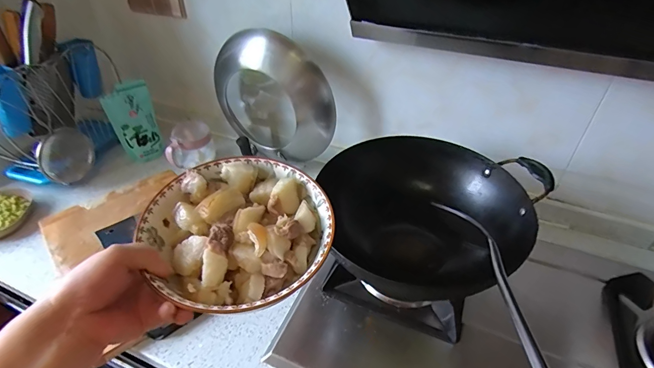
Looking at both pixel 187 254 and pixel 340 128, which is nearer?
pixel 187 254

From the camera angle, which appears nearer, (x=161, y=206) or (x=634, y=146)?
(x=161, y=206)

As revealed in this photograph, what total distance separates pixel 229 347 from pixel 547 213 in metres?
0.673

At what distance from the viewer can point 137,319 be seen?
0.975 feet

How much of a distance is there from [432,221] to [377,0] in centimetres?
52.4

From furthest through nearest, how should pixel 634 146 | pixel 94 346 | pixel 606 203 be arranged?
pixel 606 203 > pixel 634 146 > pixel 94 346

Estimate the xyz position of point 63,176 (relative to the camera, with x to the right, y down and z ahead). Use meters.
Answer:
(-0.602, -0.017, 0.844)

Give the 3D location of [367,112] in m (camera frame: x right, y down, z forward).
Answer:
(0.091, -0.161, 0.832)

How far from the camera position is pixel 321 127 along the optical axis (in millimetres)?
823

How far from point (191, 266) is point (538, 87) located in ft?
2.058

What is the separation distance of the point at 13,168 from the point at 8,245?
0.716 ft

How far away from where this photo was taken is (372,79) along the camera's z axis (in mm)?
787

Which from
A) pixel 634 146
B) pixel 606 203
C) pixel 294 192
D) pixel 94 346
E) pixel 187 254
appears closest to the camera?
pixel 94 346

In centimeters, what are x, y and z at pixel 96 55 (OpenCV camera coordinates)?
(-56.1, -31.1, 89.6)

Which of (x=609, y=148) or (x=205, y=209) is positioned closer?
(x=205, y=209)

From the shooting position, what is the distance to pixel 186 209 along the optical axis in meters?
0.358

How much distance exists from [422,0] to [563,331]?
2.641ft

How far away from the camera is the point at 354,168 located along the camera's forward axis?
0.630 metres

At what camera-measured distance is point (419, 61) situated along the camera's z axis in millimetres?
719

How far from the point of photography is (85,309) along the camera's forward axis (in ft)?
0.895

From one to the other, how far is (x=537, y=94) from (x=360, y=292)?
1.523 ft

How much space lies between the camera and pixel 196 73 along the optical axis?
1.005m

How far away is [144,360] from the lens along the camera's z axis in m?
0.559
